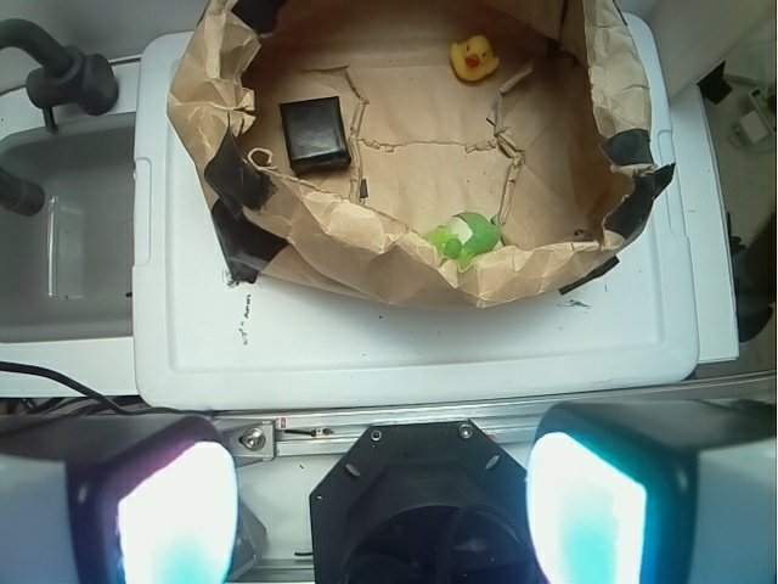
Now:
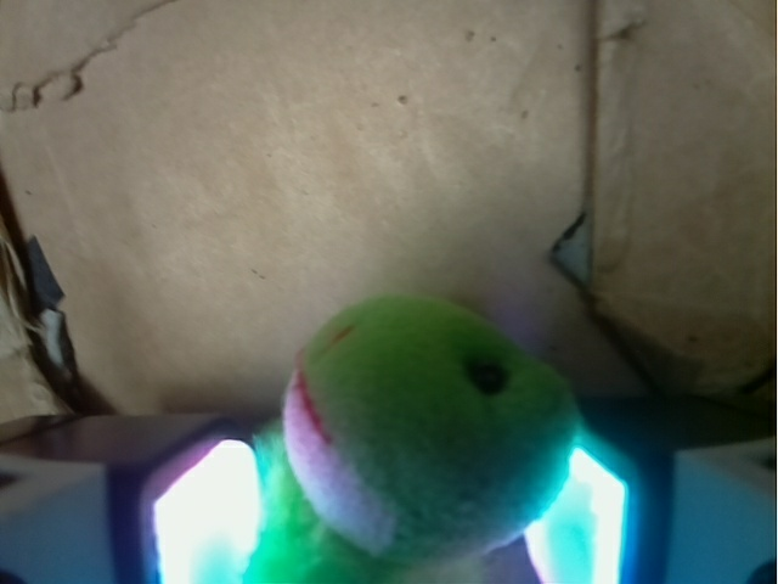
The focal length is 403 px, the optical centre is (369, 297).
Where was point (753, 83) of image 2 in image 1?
[539, 196]
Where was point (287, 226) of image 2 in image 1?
[434, 198]
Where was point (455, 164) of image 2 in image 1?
[474, 196]
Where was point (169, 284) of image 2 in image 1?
[399, 203]
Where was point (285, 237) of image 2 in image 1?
[432, 201]
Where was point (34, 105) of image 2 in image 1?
[376, 149]
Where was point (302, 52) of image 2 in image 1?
[449, 164]
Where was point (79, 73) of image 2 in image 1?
[394, 147]
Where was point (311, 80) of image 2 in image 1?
[449, 171]
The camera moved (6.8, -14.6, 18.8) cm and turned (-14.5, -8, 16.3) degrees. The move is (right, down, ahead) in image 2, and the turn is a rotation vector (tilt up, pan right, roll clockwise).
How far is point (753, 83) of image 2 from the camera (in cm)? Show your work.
In image 1: (539, 196)
Lens distortion: too large to triangulate
Depth: about 5.3 cm
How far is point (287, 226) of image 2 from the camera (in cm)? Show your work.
In image 1: (434, 198)
Lens distortion: small
Without the rotation = (434, 198) rotated by (14.5, 8, -16.3) degrees = (452, 50)
Disparity in y = 50 - 226 = -176 px
Pixels from centre = 50 - 297 = -247 px
Depth = (focal length * move down - pixels from centre * move ahead) / disparity = (403 * (-14.6) - (-247) * 18.8) / (-176) = (-5883.8 - (-4643.6)) / (-176) = -1240.2 / (-176) = 7.0 cm
